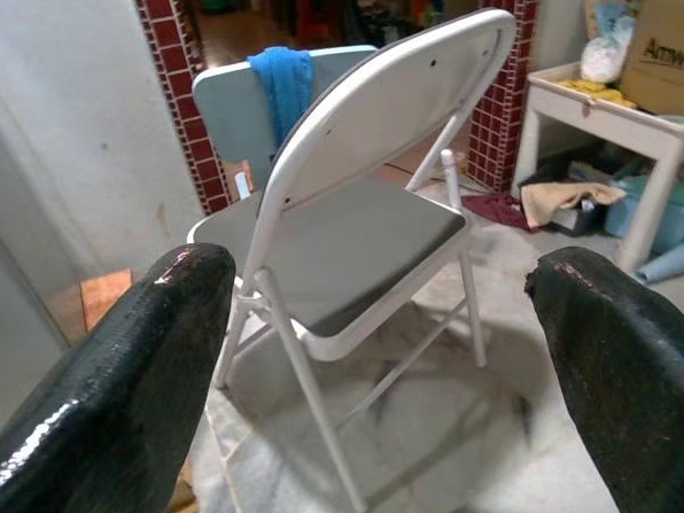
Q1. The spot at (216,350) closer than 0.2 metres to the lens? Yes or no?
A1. Yes

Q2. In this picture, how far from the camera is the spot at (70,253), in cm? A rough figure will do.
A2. Roughly 105 centimetres

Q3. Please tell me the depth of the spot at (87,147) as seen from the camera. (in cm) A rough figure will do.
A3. Roughly 96 centimetres

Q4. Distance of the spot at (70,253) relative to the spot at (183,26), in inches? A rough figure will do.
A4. Roughly 22 inches

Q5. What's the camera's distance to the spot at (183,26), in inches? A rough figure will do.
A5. Roughly 36 inches

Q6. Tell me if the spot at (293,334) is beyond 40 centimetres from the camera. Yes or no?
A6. Yes

